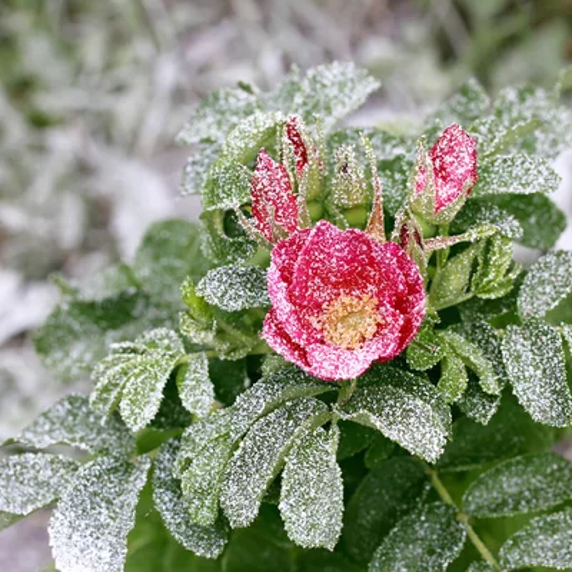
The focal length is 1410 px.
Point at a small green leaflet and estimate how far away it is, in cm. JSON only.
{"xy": [522, 486], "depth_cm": 43.5}
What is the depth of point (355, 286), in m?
0.39
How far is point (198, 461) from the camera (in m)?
0.40
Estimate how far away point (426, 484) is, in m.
0.45
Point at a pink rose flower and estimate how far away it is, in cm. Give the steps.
Position in the image: (341, 301)
Edge pixels: (269, 296), (425, 305)
Apparent span = sqrt((425 - 269)^2 + (305 - 296)^2) = 156 px
Real span: about 4.2 cm
Distance from the camera = focal length * real span / apparent span = 1410 * 4.2 / 156 = 38.0 cm
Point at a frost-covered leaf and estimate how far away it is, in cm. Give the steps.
Position in the image: (76, 428)
Edge pixels: (5, 442), (130, 434)
Apparent span = sqrt((130 - 5)^2 + (442 - 434)^2) = 125 px
Real span: about 3.9 cm
Distance from the camera = focal length * real span / apparent span = 1410 * 3.9 / 125 = 44.0 cm
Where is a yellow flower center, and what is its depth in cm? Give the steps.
Position in the image: (349, 321)
Edge pixels: (321, 329), (378, 312)
Apparent span = sqrt((378 - 321)^2 + (329 - 312)^2) = 59 px
Real span: about 1.6 cm
Distance from the camera = focal length * real span / apparent span = 1410 * 1.6 / 59 = 38.2 cm
